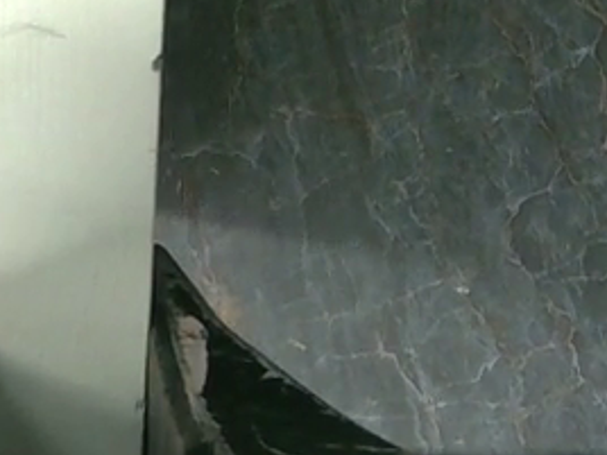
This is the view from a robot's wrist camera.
Say the depth of the surface at (261, 1). In millimetres, please. No need to be exact.
349
How far back from the lens is the surface at (55, 182), in millimetres? No need to be exact.
96
Measure how far the surface at (44, 41) and the surface at (465, 236) are from each other. In millimetres, please. No need to be exact.
240
At what distance from the camera does the surface at (44, 41) appear, in millimetres? No need to be exact.
90
Distance between the surface at (55, 182) and the surface at (343, 451) please
In millimetres, please. No need to be exact.
39
